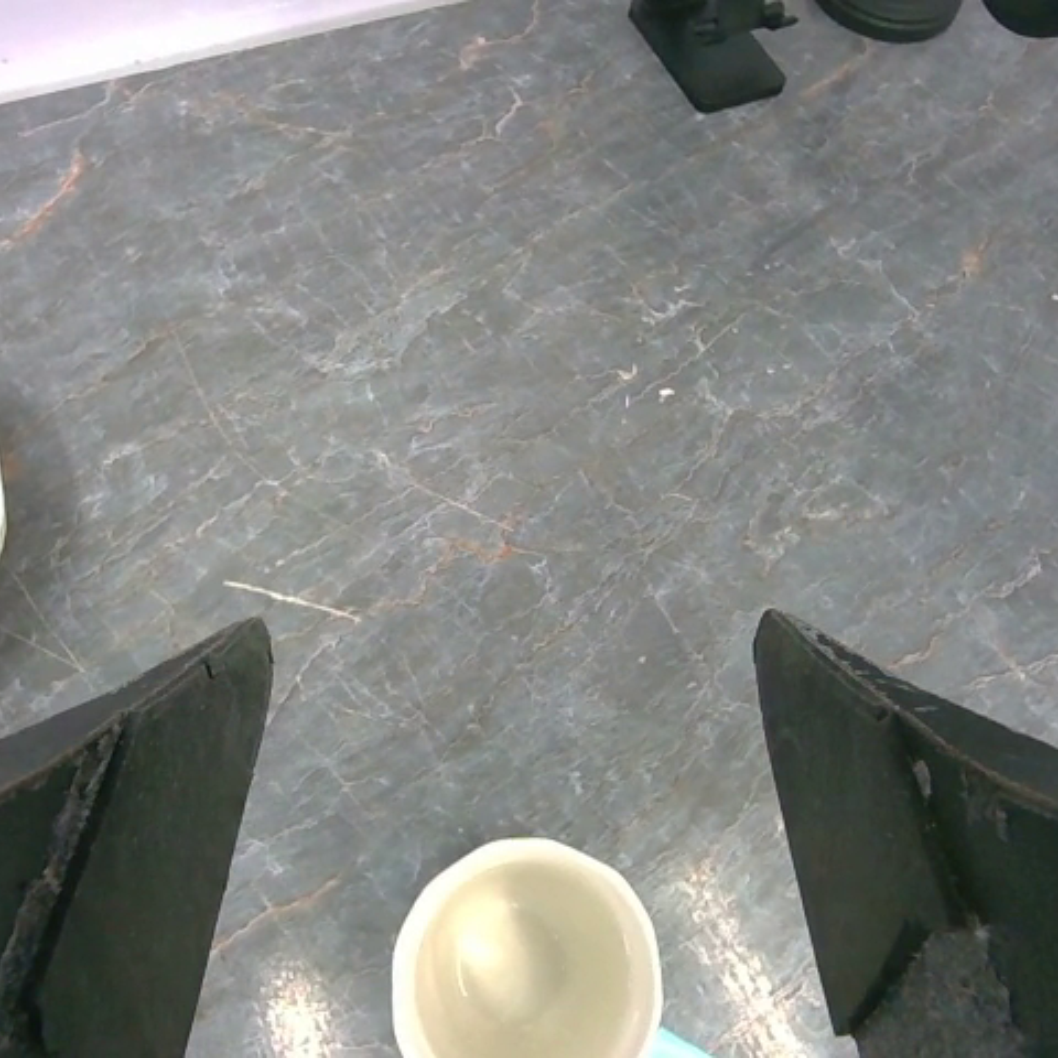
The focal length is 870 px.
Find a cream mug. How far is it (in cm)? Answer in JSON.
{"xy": [527, 946], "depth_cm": 35.3}
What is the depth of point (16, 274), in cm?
48.8
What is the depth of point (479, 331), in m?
0.49
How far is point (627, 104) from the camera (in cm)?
57.9
